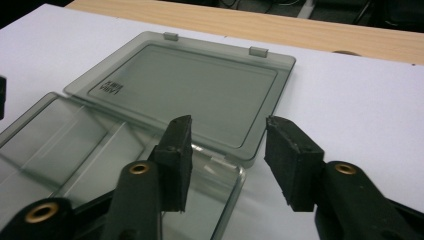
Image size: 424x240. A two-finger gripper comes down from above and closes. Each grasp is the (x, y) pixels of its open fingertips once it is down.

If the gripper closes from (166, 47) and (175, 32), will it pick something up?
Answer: Yes

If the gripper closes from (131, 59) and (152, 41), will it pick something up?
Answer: No

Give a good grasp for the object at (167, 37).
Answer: [[150, 37], [194, 41]]

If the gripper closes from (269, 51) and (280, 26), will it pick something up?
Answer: No

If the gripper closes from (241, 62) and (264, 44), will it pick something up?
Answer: Yes

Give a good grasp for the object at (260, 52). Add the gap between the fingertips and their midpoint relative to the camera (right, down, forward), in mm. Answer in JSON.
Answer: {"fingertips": [[252, 62], [261, 47]], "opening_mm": 29, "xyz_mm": [53, -75, 251]}

